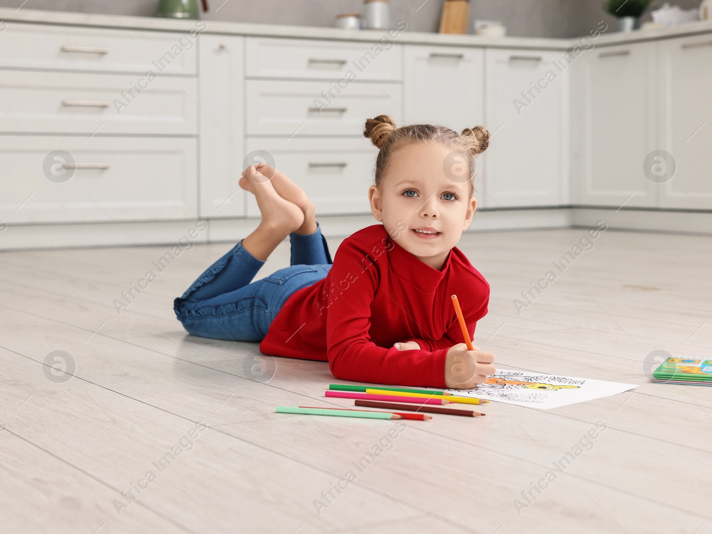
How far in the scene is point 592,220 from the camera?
437cm

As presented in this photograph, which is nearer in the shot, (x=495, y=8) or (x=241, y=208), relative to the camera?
(x=241, y=208)

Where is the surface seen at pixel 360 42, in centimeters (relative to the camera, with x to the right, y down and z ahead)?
(2, -97, 384)

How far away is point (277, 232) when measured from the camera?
59.0 inches

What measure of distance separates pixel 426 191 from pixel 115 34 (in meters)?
2.56

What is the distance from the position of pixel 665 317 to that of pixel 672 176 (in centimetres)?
230

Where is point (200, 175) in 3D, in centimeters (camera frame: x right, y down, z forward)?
(-63, -37, 360)

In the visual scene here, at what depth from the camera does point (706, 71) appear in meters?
3.66

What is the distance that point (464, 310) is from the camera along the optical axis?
1.24 meters

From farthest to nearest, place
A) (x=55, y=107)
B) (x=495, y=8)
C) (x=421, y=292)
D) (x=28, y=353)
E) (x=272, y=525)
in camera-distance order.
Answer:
(x=495, y=8) → (x=55, y=107) → (x=28, y=353) → (x=421, y=292) → (x=272, y=525)

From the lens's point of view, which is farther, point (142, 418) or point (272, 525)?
point (142, 418)

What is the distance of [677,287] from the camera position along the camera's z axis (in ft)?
7.13

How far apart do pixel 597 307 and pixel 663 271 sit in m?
0.75

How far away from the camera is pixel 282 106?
372cm

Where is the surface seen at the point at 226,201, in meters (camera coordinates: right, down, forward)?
(-0.53, -0.27, 3.65)

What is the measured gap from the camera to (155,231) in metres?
3.58

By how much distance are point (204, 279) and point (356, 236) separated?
443 mm

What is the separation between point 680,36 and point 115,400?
131 inches

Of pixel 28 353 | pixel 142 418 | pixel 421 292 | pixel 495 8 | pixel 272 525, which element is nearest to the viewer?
pixel 272 525

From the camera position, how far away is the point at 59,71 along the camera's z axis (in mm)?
3311

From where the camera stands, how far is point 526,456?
861 millimetres

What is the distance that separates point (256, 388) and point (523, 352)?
46 cm

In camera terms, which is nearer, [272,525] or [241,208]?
[272,525]
